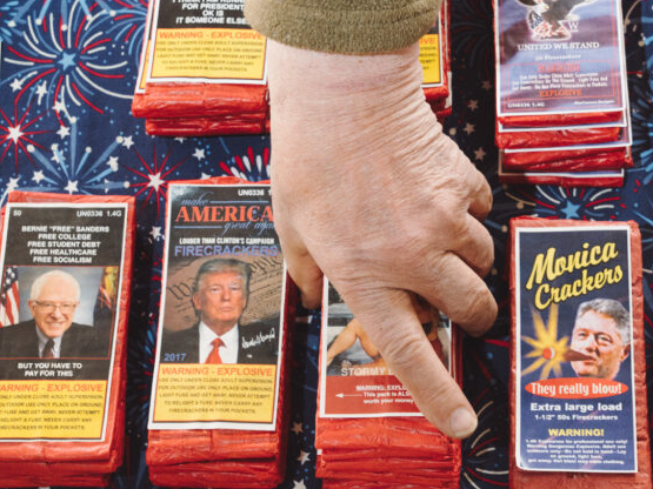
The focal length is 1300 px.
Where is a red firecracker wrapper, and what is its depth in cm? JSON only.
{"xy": [220, 341], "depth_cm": 58.9}
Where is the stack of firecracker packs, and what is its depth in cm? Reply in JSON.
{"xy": [212, 17], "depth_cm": 62.2}
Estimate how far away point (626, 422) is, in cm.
56.9
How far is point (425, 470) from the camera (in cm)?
57.6
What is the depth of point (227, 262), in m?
0.599
